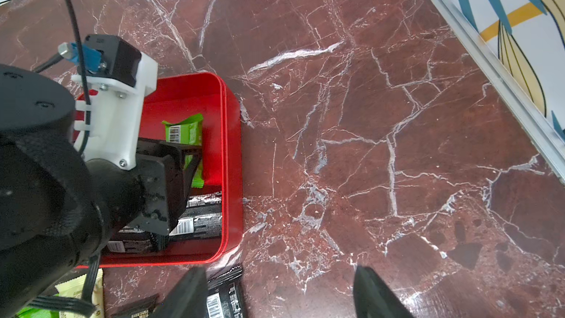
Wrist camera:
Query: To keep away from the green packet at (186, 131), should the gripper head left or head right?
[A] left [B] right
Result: B
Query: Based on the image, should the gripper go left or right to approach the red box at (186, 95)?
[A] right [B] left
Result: B
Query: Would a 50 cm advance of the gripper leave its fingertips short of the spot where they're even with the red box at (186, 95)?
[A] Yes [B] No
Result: B
